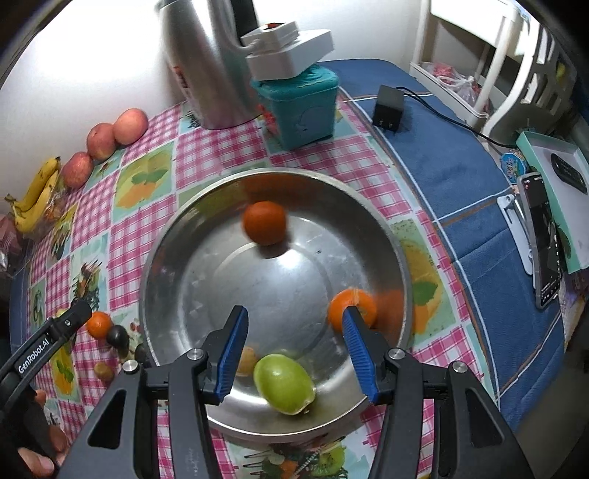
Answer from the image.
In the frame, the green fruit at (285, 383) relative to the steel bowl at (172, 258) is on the right.
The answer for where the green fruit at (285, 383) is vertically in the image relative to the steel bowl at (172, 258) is down.
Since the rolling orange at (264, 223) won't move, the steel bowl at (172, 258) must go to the right in the image to meet it.
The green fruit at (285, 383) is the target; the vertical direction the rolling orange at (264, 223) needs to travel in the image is down.
